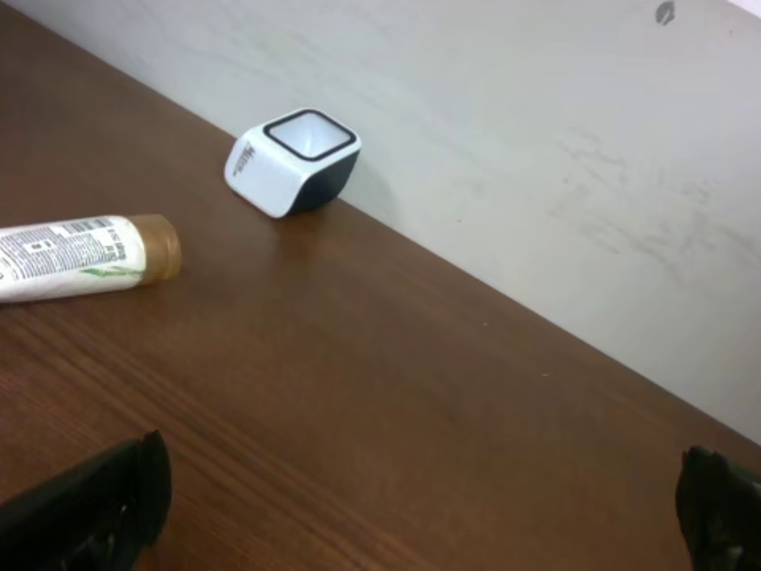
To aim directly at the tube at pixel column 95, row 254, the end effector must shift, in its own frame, down.
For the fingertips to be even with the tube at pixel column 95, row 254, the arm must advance 8.3 inches.
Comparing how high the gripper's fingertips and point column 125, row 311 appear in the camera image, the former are lower.
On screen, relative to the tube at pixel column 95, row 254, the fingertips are lower.
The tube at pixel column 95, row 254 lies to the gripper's left.
